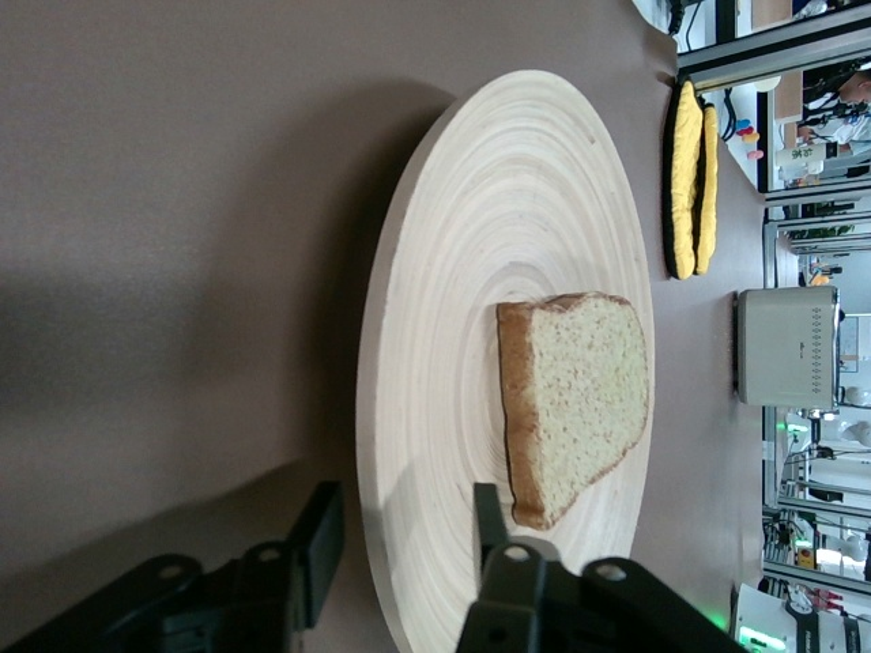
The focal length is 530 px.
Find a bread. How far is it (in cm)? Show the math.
Location: (579, 402)
Edge pixels: (567, 293), (583, 490)
Apparent size = √((583 − 567)² + (490 − 293)²) = 198 px
Physical size ≈ 11.4 cm
Distance = focal length × physical size ÷ apparent size = 530 × 11.4 ÷ 198 = 30.5 cm
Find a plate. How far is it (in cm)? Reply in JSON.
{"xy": [491, 203], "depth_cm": 24.7}
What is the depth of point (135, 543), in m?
0.138
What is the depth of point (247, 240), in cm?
16.6
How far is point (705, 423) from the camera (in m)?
0.841
